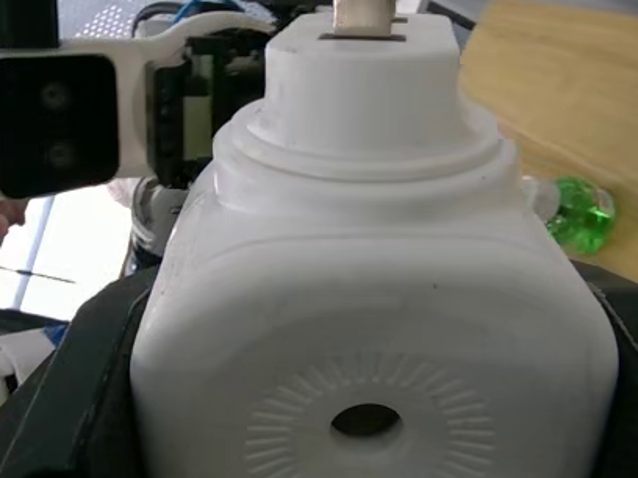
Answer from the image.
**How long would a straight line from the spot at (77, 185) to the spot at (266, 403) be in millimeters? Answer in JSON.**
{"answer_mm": 132}

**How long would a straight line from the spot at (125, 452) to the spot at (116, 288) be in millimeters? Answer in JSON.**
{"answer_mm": 24}

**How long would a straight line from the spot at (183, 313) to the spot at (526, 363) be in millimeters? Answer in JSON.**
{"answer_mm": 38}

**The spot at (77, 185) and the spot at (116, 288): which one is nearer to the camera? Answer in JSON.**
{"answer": "spot at (116, 288)"}

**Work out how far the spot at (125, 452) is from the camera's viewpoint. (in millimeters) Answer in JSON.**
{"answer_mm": 69}

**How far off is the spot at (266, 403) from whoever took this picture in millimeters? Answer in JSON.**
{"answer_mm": 71}

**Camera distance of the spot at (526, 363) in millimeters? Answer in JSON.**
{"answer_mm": 69}

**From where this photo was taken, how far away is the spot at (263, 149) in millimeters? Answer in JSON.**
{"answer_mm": 71}

